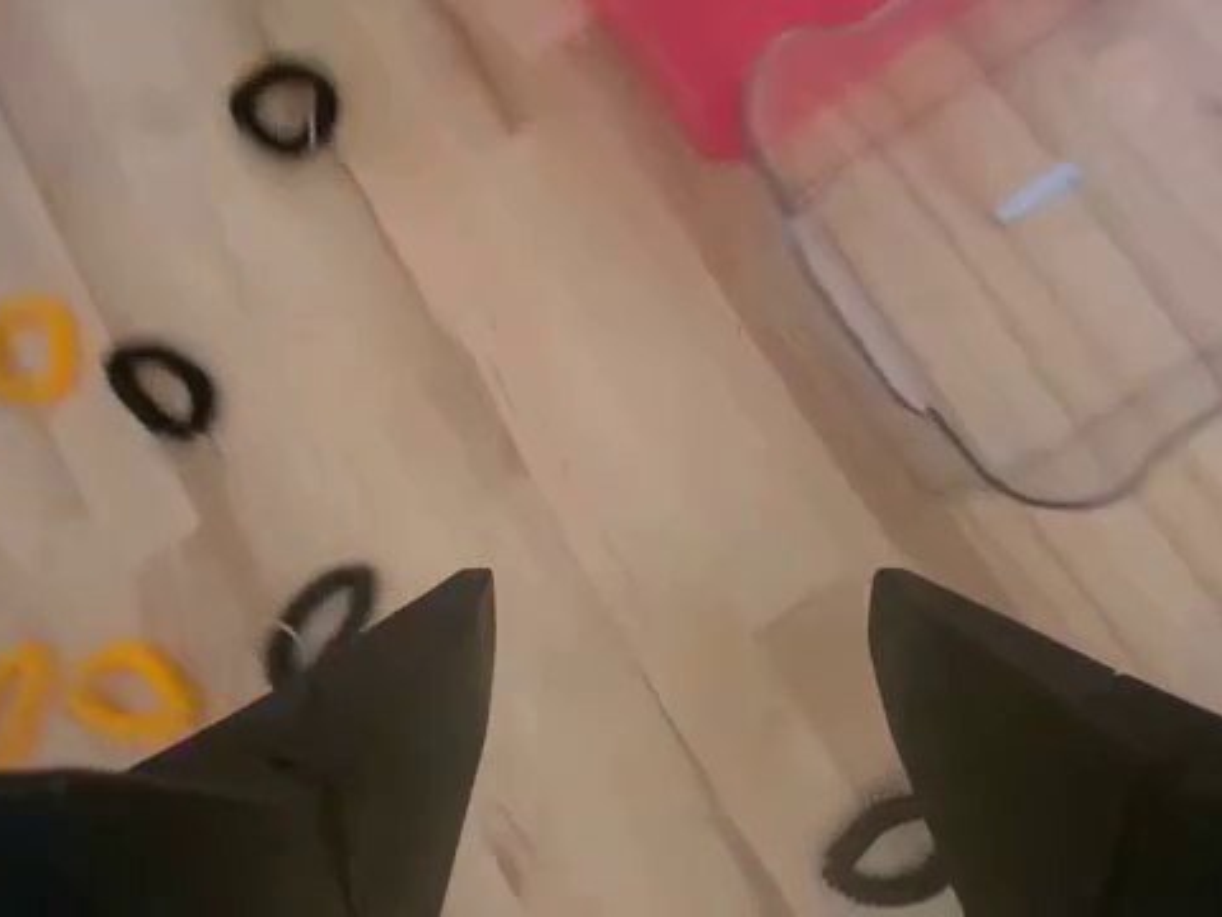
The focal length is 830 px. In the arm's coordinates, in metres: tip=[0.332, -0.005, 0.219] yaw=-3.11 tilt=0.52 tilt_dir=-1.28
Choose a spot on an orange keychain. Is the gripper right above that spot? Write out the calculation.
Orange keychain: pixel (26, 314)
Spot straight below the gripper: (722, 585)
Error right in the picture ≈ -0.326 m
Error up in the picture ≈ 0.126 m
Picture right, in the arm's axes = (cos(yaw), sin(yaw)) = (cos(-3.11), sin(-3.11)) = (-1.000, -0.032)
Picture up, in the arm's axes = (-sin(yaw), cos(yaw)) = (0.032, -1.000)
Move = error right · picture right + error up · picture up = -0.326 · (-1.000, -0.032) + 0.126 · (0.032, -1.000) = (0.330, -0.116) m
New position = tip + move = (0.332, -0.005) + (0.330, -0.116) = (0.662, -0.121) m
Distance to move = √(0.330² + (-0.116)²) = 0.350 m
Lined up (within 0.02 m)? 0.350 ≥ 0.02, so no
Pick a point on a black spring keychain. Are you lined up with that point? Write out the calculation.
Black spring keychain: pixel (350, 582)
Spot straight below the gripper: (722, 585)
Error right in the picture ≈ -0.164 m
Error up in the picture ≈ 0.000 m
Picture right, in the arm's axes = (cos(yaw), sin(yaw)) = (cos(-3.11), sin(-3.11)) = (-1.000, -0.032)
Picture up, in the arm's axes = (-sin(yaw), cos(yaw)) = (0.032, -1.000)
Move = error right · picture right + error up · picture up = -0.164 · (-1.000, -0.032) + 0.000 · (0.032, -1.000) = (0.164, 0.005) m
New position = tip + move = (0.332, -0.005) + (0.164, 0.005) = (0.496, 0.000) m
Distance to move = √(0.164² + 0.005²) = 0.164 m
Lined up (within 0.02 m)? 0.164 ≥ 0.02, so no
